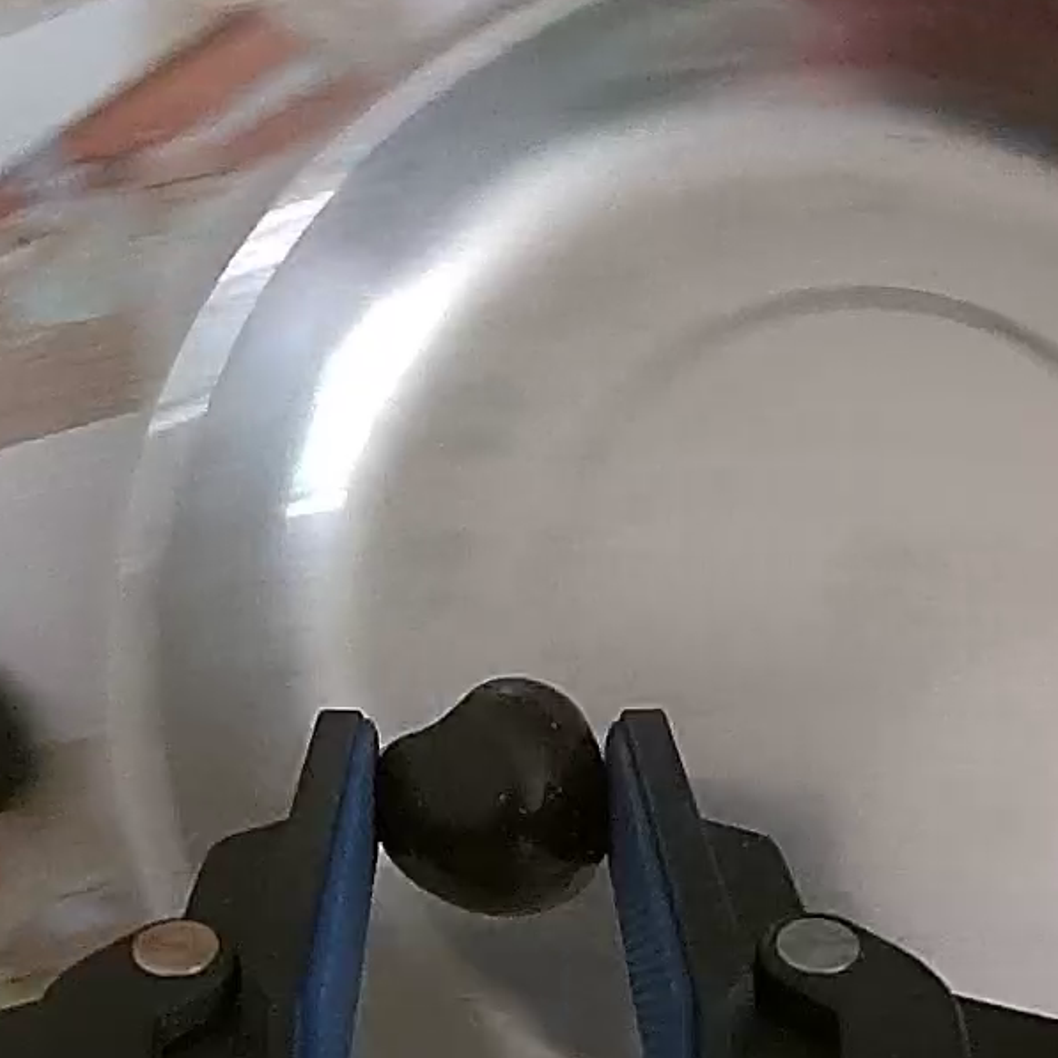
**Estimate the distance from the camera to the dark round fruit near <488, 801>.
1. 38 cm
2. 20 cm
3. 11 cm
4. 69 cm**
3.

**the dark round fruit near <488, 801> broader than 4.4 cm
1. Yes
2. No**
2.

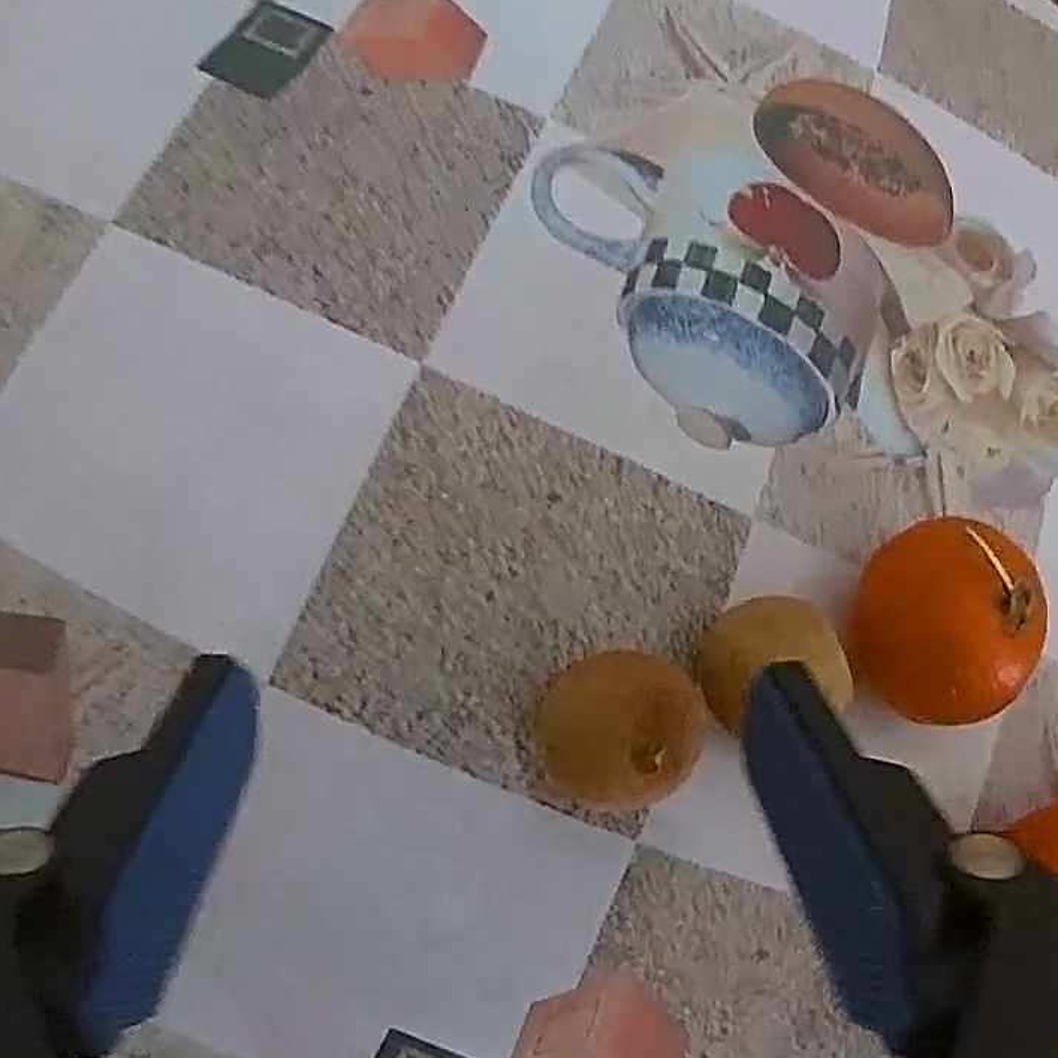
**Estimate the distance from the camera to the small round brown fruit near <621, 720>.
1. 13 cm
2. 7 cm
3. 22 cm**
1.

